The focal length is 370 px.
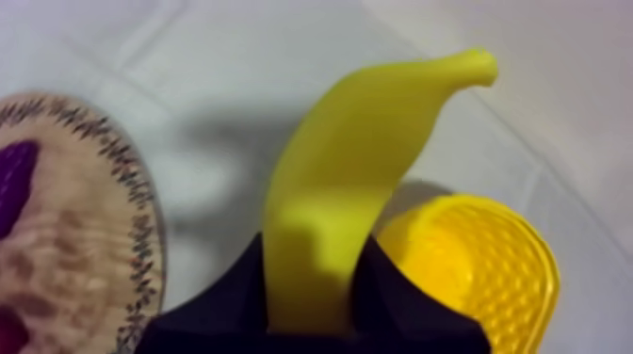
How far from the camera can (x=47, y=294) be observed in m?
0.257

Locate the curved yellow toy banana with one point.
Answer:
[348,160]

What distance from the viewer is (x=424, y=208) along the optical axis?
0.242 meters

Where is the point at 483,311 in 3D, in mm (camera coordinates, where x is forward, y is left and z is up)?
(333, -161, -137)

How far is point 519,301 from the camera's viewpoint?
304 mm

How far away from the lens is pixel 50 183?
27.0 cm

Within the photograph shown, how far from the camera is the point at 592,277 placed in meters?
0.424

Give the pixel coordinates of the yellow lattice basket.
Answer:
(513, 283)

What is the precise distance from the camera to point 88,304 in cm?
26.5

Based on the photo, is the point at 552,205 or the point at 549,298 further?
the point at 552,205

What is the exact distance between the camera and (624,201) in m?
0.398

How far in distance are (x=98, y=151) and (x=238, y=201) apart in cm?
13.9

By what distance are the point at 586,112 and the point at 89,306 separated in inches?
21.23

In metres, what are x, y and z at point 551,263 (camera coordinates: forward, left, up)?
(0.276, -0.201, -0.076)

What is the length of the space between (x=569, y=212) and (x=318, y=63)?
380mm

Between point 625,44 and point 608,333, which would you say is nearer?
point 625,44

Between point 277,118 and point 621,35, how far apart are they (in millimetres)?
346

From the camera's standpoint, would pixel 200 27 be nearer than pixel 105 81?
No

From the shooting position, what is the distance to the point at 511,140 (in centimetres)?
40.0
